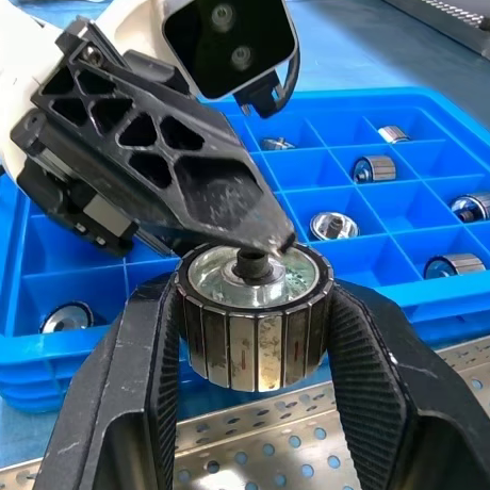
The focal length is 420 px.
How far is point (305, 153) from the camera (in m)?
0.310
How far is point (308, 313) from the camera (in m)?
0.082
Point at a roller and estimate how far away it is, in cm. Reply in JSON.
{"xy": [254, 317], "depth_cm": 8.0}
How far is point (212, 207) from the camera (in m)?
0.086
